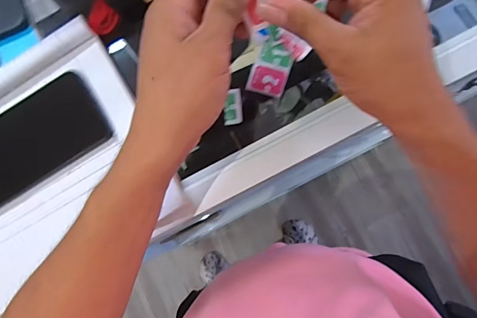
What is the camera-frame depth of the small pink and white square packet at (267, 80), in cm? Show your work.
Edge pixels: (249, 74), (285, 84)
Real size across the view ≈ 3.7 cm
Size in the image = √((285 - 249)² + (84 - 74)²) = 37 px
Focal length ≈ 380 px
Distance = focal length × real size / size in the image = 380 × 3.7 / 37 = 38.0 cm
